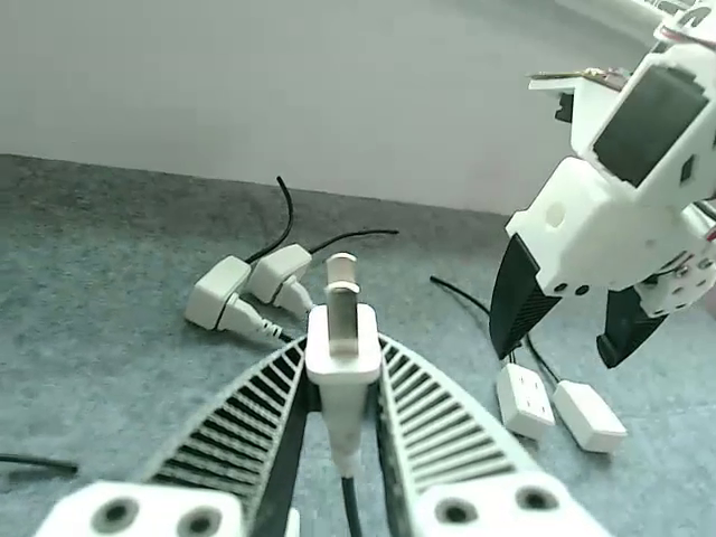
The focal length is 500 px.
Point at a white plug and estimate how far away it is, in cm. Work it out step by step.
Pixel: (344, 358)
Edges: (305, 365), (379, 365)
Span in pixels = 379 - 305 = 74 px
Real span: about 1.7 cm
Depth = focal length * real span / span in pixels = 500 * 1.7 / 74 = 11.5 cm
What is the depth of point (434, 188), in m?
0.583
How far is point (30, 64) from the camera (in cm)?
37.3
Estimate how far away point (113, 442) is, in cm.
24.4
